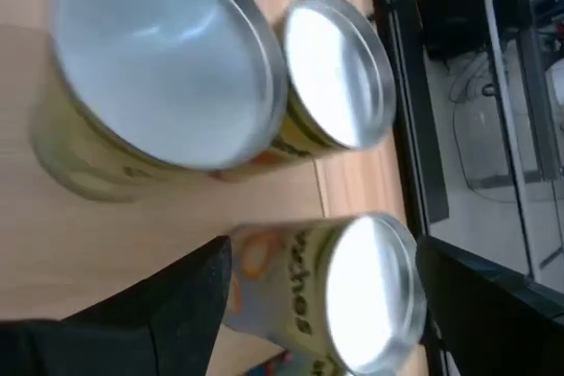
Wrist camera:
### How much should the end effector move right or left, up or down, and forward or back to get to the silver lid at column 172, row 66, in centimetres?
Left 4.7 cm, up 5.5 cm, forward 1.0 cm.

